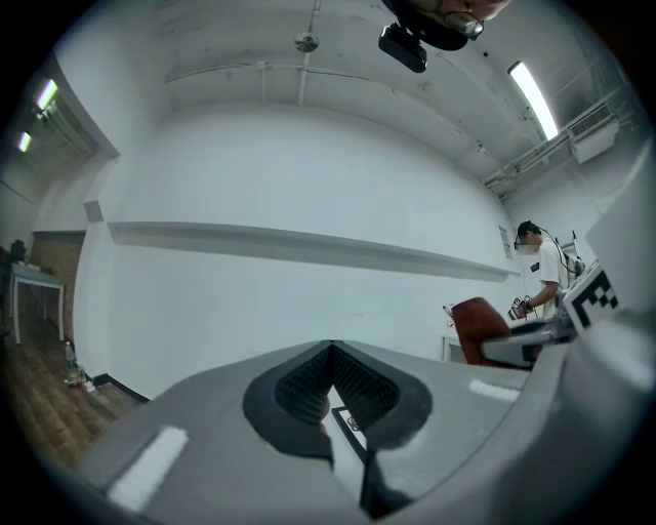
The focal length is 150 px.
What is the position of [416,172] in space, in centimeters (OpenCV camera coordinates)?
(87.9, -91.8, 131.5)

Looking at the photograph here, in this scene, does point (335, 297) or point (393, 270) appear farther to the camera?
point (393, 270)

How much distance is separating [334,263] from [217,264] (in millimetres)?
771

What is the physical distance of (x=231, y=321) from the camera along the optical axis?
2.680 feet

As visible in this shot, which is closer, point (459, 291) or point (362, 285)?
point (362, 285)

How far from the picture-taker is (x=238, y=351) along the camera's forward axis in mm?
788

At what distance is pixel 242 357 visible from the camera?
30.88 inches

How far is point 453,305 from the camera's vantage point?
4.047 ft

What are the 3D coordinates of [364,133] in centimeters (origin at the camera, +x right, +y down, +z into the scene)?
(34.9, -130.9, 127.4)

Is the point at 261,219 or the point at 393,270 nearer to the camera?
the point at 261,219

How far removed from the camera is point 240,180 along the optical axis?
2.872 feet

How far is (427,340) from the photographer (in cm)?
110.2

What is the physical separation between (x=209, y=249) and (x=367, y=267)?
3.585ft

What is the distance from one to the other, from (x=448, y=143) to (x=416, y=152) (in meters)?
0.650

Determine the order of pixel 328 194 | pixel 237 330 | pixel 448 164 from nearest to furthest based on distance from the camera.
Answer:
pixel 237 330 < pixel 328 194 < pixel 448 164

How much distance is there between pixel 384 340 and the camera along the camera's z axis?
1.018 meters

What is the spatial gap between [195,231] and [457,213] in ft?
7.792

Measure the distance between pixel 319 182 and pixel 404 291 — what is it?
1037 mm

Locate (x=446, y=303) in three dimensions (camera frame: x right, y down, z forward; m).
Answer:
(1.088, 0.372, 1.221)

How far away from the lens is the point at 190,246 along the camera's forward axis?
0.834m

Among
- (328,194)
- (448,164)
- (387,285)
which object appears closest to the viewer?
(328,194)

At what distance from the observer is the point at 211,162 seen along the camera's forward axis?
852 millimetres

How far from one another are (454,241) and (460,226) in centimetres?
27.9
